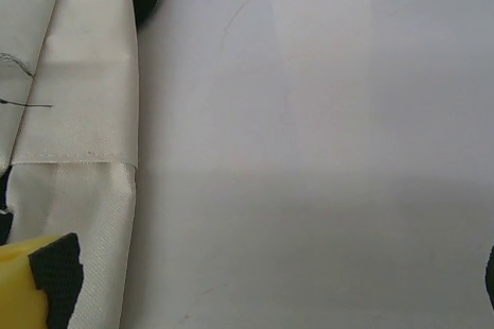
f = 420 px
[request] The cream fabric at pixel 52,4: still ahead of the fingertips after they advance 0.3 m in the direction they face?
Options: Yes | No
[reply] No
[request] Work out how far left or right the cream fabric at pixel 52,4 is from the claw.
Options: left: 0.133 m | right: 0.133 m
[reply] left: 0.133 m
